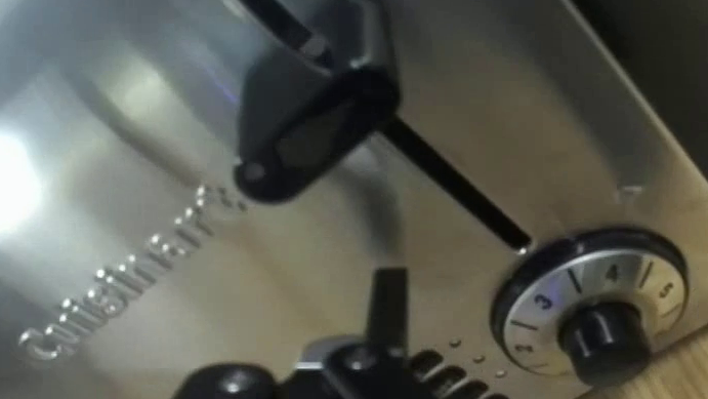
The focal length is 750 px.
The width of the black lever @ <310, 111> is 29 mm.
